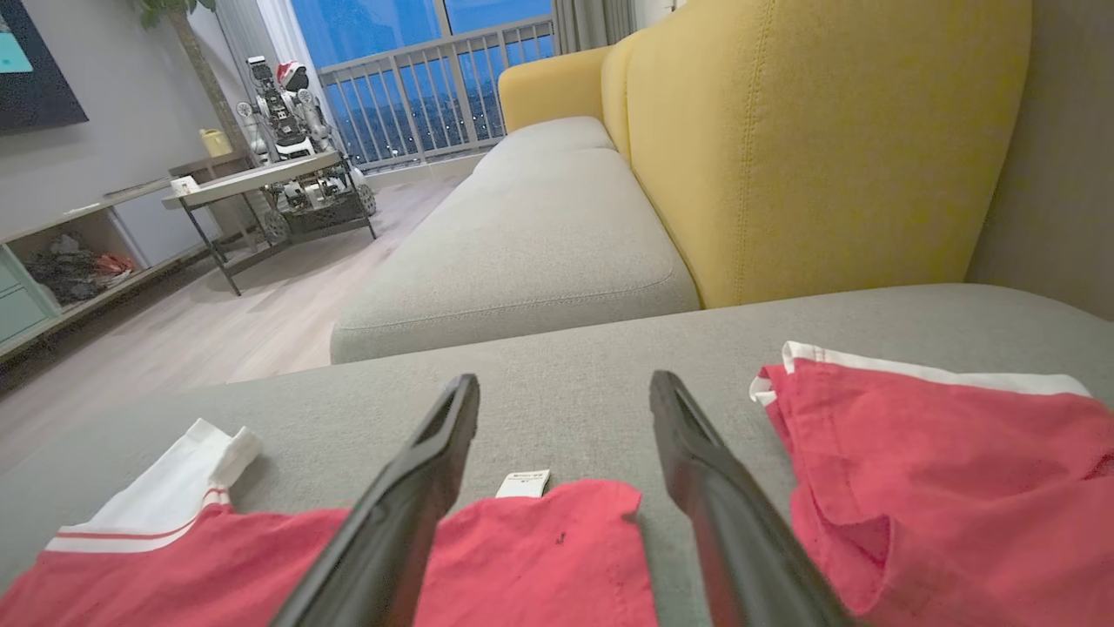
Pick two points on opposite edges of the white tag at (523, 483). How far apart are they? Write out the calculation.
Real span ≈ 3.1 cm
Edge pixels: (501, 483), (549, 483)
Span in the image = 549 − 501 = 48 px
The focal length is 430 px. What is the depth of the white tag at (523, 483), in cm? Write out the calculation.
Depth = focal length × real span / span in the image = 430 × 3.1 / 48 = 27.8 cm
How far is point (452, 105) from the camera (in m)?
3.254
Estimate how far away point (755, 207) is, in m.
0.461
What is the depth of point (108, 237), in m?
1.888
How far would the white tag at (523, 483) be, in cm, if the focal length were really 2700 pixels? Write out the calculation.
Depth = focal length × real span / span in the image = 2700 × 3.1 / 48 = 174.4 cm
